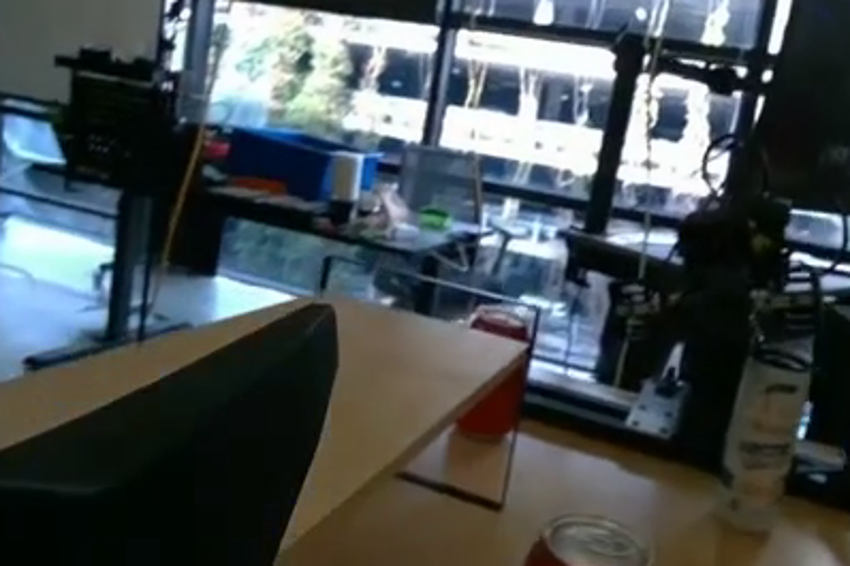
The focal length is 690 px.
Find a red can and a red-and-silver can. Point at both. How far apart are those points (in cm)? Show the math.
Red can: pixel (490, 421), depth ≈ 70.5 cm
Red-and-silver can: pixel (590, 556), depth ≈ 33.3 cm
Difference in the image plane ≈ 7.5 cm
Depth difference = 70.5 - 33.3 = 37.2 cm
Total distance = √(difference in the image plane² + depth difference²) = √(7.5² + 37.2²) = 37.9 cm
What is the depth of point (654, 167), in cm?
310.5
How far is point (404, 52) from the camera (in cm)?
358.3
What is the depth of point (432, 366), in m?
0.485
